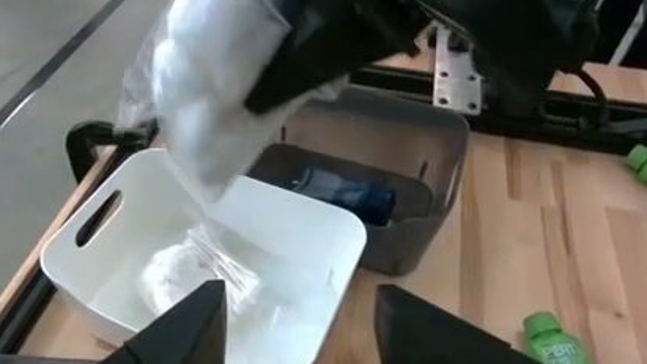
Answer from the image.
Q1. What's the distance from my viewpoint to the packet @ (203, 84) in millimeters? Just the number.
A1. 233

Q2. Work out how far left or right the packet @ (203, 84) is from the claw. In millimeters, please. Just the number. Positive means right.
A2. -34

Q3. Advance the TCP 200 mm along its approach direction: would it remain short of the white bin @ (290, 267)? Reply YES or NO.
A3. YES

